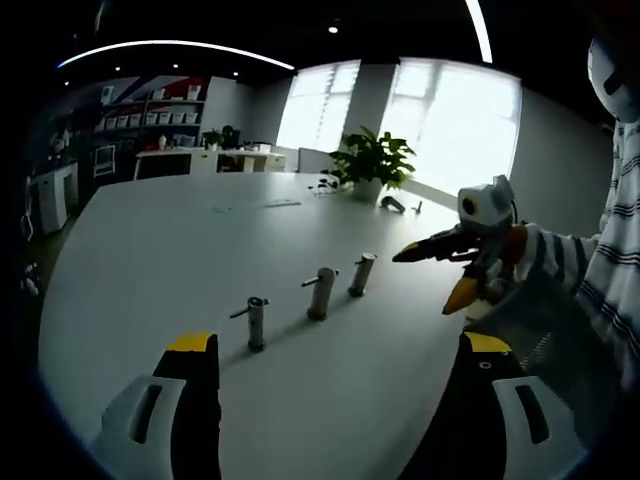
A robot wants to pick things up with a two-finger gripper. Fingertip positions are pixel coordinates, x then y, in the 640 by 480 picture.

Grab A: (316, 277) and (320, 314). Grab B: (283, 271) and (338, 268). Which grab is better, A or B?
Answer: A

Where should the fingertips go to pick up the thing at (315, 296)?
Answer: [[283, 298], [347, 293]]

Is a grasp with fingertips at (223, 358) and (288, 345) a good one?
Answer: No

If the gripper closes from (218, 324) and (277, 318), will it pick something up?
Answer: Yes

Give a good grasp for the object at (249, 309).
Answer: [[229, 314], [280, 330]]

